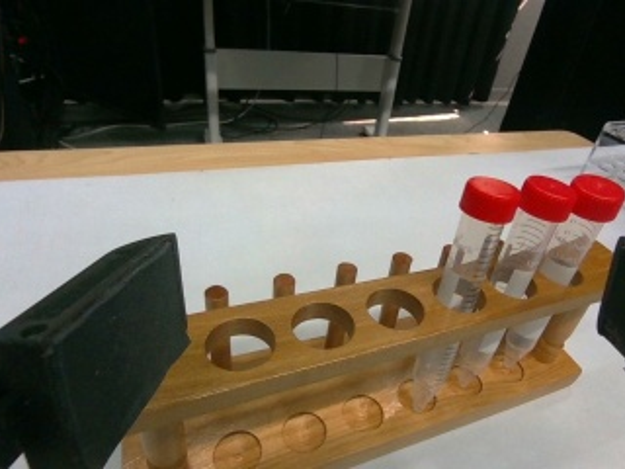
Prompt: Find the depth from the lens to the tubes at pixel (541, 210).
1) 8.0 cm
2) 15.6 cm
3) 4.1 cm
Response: 2

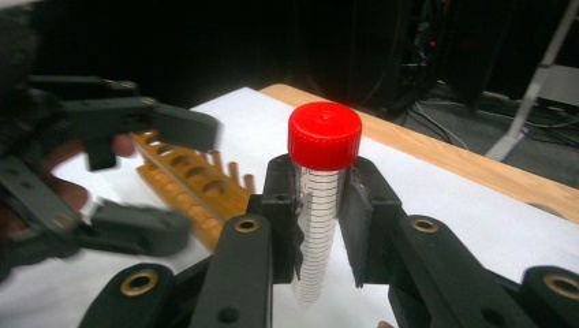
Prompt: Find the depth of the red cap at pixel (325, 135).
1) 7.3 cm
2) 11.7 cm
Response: 1

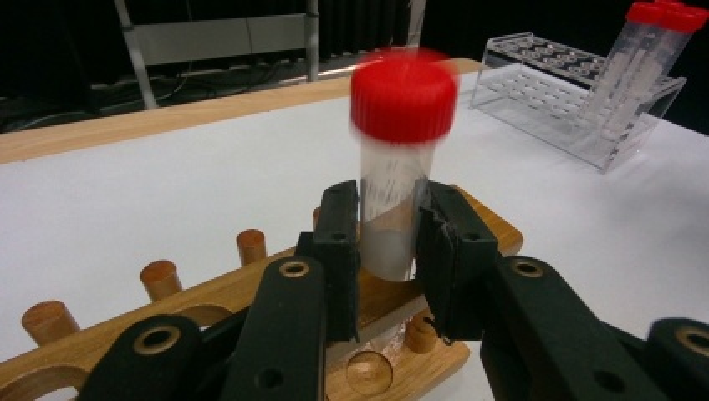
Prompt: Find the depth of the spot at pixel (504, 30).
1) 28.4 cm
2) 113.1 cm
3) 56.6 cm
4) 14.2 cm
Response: 2

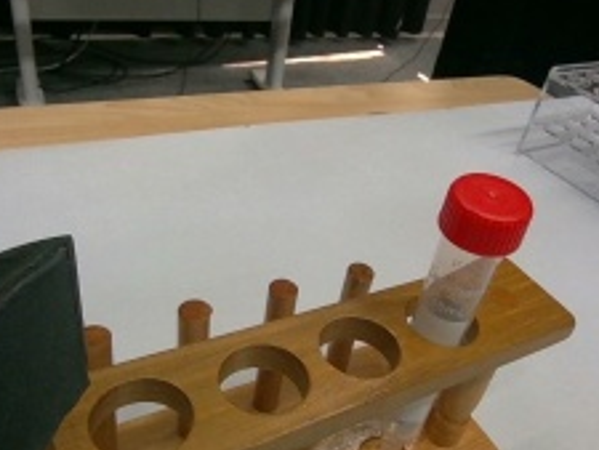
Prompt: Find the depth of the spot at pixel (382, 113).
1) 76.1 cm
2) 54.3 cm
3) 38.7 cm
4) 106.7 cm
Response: 2

